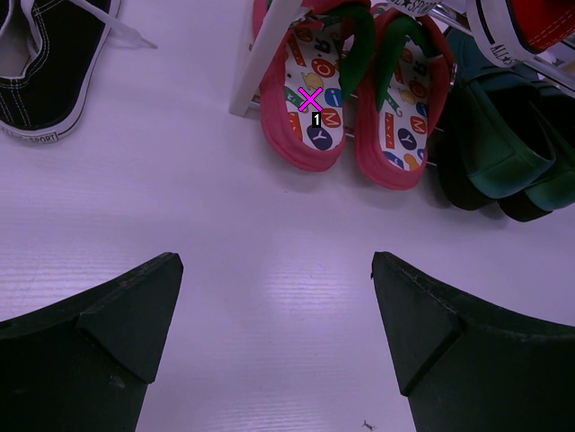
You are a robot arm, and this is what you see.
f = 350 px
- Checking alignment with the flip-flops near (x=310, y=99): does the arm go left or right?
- right
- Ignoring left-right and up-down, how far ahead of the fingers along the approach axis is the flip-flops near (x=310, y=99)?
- 220 millimeters
